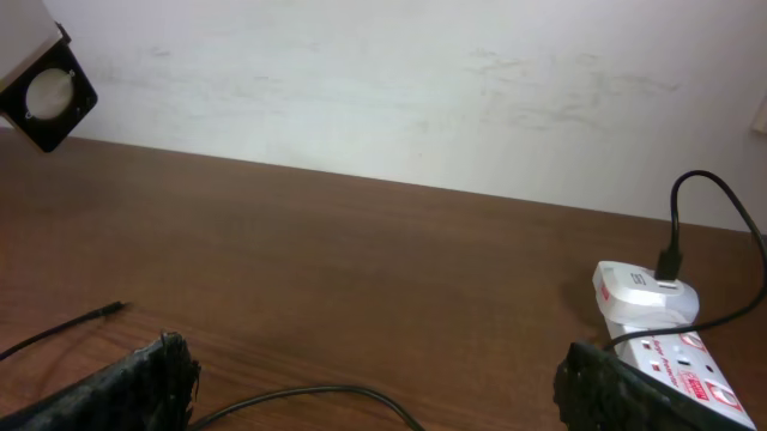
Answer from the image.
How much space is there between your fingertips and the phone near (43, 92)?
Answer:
36.0 cm
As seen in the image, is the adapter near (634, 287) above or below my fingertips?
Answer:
above
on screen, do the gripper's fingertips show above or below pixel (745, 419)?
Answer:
above
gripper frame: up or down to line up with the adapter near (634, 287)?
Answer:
down
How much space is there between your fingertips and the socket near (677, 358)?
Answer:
31.7 cm
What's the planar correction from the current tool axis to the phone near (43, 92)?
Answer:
26.6 cm left, then 3.2 cm up
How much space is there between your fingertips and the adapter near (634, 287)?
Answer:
31.6 cm
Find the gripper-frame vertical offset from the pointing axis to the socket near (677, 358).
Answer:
15.5 cm down
